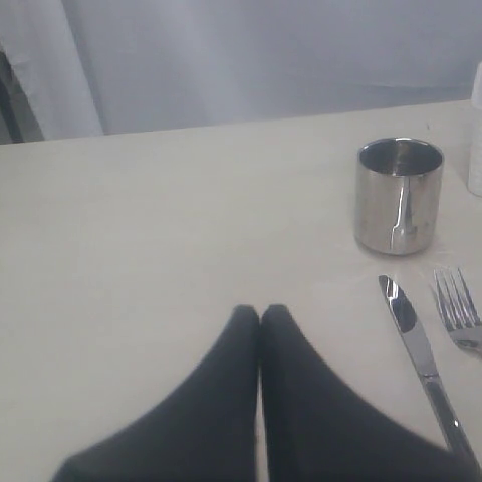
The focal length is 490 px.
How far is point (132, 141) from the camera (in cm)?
68.2
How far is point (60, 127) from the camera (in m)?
0.849
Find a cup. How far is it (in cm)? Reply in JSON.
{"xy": [411, 196], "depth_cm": 38.5}
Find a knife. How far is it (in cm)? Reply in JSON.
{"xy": [407, 320], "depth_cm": 35.6}
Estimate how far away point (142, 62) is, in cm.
80.3
